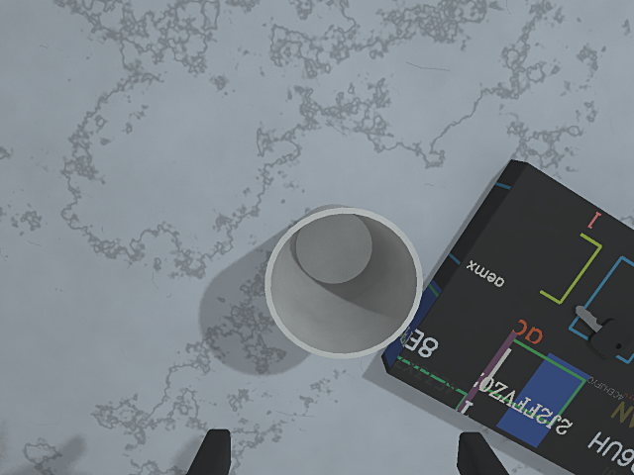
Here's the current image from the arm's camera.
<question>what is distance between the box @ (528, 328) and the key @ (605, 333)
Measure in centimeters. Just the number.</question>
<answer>5.0</answer>
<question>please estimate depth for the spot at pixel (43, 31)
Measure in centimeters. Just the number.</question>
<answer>31.7</answer>
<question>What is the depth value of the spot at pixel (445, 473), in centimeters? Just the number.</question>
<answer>39.4</answer>
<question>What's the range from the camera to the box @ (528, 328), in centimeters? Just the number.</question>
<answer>34.0</answer>
